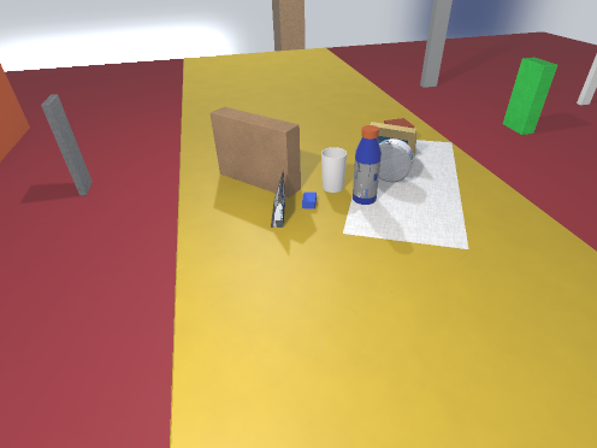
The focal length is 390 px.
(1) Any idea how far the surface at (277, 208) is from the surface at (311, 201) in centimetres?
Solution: about 9 centimeters
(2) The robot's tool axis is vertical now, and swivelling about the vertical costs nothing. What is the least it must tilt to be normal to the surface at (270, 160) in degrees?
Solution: about 90 deg
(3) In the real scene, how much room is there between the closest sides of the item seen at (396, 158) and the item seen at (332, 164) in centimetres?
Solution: about 6 centimeters
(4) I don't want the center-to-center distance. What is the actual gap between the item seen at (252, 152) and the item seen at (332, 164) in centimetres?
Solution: about 4 centimeters
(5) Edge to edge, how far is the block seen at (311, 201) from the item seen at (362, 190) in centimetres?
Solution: about 7 centimeters
